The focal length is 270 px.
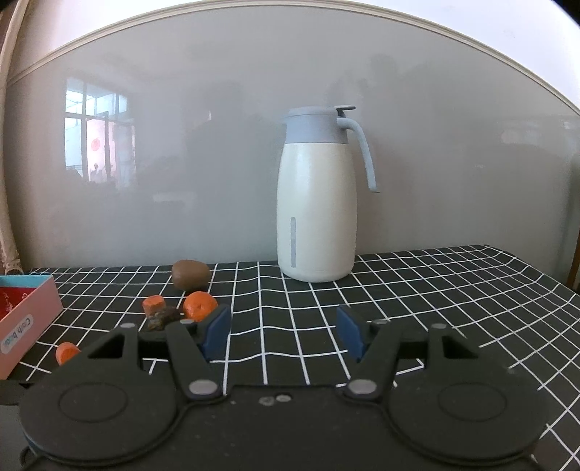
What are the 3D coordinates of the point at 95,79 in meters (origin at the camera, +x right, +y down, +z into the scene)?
(-0.407, -0.361, 0.389)

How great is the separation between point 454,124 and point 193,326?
64.4cm

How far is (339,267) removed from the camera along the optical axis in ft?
1.35

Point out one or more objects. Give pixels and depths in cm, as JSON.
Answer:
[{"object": "cream jug", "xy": [315, 214], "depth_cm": 38.0}]

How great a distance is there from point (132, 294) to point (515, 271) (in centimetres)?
70.1

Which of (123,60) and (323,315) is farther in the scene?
(123,60)

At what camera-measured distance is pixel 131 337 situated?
7.5cm

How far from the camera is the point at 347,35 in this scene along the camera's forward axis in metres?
0.41

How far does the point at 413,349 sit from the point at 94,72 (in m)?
0.69

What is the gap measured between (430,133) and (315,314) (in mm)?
450

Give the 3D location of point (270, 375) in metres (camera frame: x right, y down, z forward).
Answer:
(-0.013, 0.116, 0.227)

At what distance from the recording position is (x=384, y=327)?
0.289ft

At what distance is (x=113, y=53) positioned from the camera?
37.7 centimetres

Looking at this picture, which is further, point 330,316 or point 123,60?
point 123,60

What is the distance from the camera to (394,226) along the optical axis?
531mm

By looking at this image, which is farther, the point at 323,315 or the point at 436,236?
the point at 436,236

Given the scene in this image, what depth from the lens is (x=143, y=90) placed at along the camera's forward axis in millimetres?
415

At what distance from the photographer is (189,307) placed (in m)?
0.29
